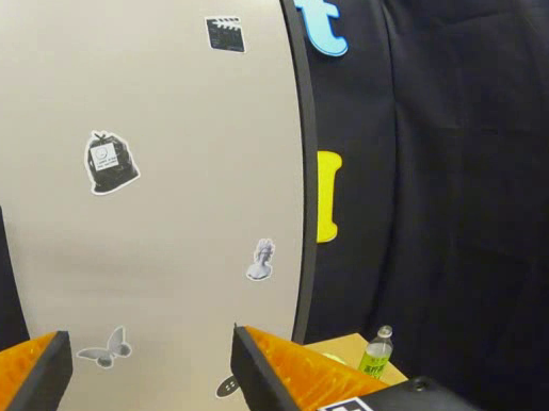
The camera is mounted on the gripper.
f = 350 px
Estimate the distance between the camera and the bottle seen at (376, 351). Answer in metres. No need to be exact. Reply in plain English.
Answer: About 0.63 m from the camera.
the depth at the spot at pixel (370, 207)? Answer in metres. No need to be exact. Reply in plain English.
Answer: 1.07 m from the camera.
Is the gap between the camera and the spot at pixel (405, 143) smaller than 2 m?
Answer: Yep
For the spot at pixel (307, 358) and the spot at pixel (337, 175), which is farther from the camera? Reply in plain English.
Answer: Probably the spot at pixel (337, 175).
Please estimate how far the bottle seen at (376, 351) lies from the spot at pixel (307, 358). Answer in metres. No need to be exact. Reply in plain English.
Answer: approx 0.60 m
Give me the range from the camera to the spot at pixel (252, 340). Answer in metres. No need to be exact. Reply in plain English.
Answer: The camera is 0.14 m from the spot at pixel (252, 340).
